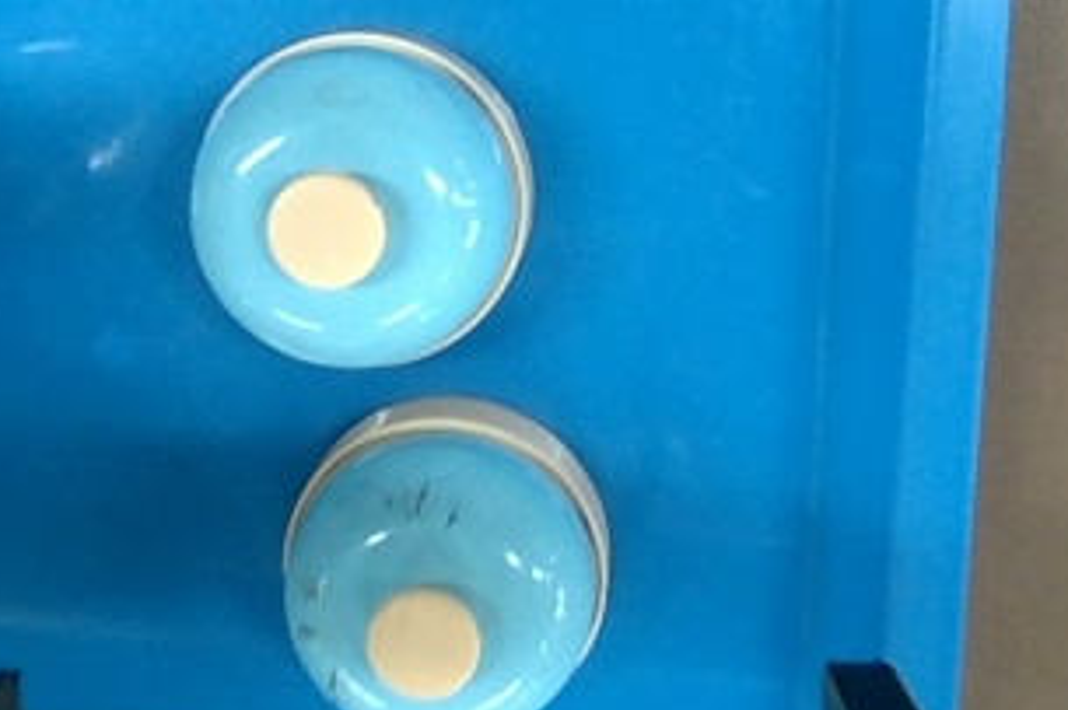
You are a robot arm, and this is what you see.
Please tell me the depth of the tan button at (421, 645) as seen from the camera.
Somewhere near 24 centimetres.
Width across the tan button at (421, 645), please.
It's about 2 centimetres across.
